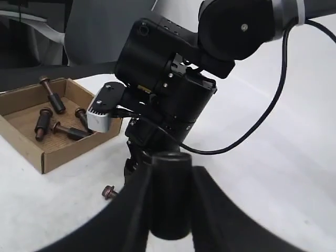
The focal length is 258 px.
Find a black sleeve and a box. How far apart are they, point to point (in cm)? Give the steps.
Black sleeve: at (169, 211), depth ≈ 10.3 cm
Box: at (31, 149), depth ≈ 35.0 cm
Offset across the image ≈ 18.3 cm
Depth offset = 35.0 - 10.3 = 24.7 cm
Total distance = sqrt(offset across the image^2 + depth offset^2) = sqrt(18.3^2 + 24.7^2) = 30.7 cm
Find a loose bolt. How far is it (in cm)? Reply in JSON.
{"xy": [109, 192], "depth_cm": 34.9}
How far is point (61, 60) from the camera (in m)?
1.710
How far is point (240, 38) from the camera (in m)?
0.242
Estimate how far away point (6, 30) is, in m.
2.189
